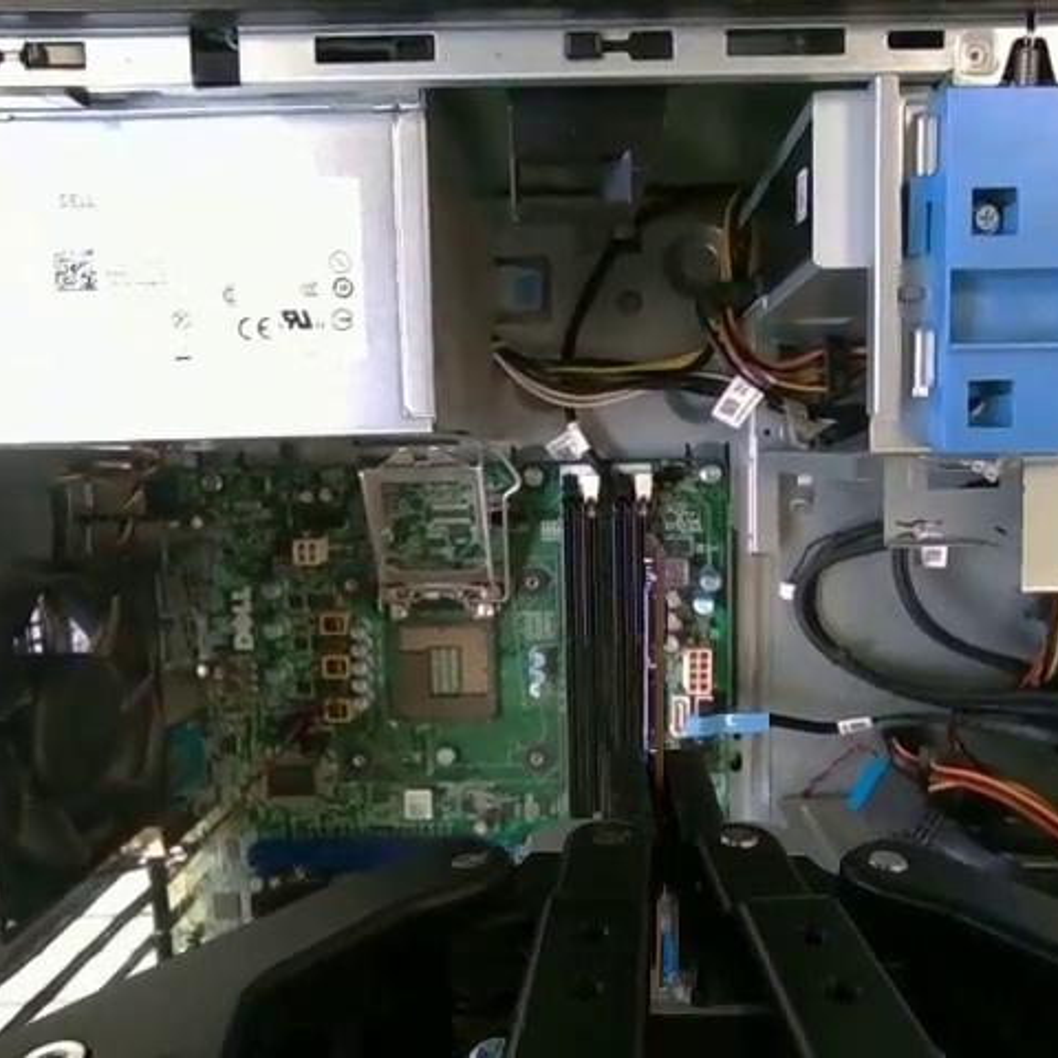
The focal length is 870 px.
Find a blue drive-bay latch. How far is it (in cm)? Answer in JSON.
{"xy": [1012, 219], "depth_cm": 19.7}
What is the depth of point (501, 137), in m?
0.247
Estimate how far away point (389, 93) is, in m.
0.202
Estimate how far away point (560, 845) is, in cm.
12.1
